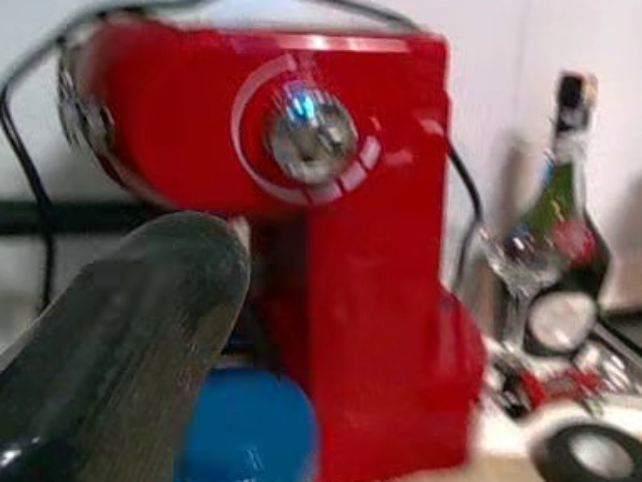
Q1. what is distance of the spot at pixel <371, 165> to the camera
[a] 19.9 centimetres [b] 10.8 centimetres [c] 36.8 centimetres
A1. c

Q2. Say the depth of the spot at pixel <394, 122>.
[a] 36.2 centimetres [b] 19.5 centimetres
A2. a

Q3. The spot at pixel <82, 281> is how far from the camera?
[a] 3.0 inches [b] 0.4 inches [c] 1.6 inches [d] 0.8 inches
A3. a

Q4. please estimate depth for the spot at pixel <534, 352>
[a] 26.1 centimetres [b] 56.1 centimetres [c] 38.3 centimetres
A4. b

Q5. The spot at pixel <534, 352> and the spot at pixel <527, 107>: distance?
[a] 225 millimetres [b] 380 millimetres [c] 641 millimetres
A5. a

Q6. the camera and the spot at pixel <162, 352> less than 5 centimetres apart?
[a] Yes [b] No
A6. b

